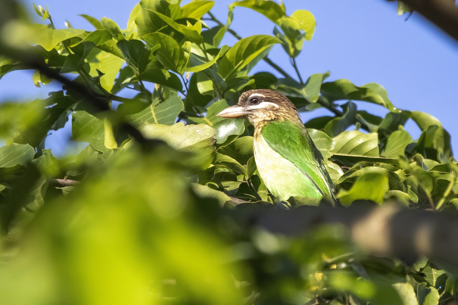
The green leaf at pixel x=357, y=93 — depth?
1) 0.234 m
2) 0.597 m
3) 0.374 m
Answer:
2
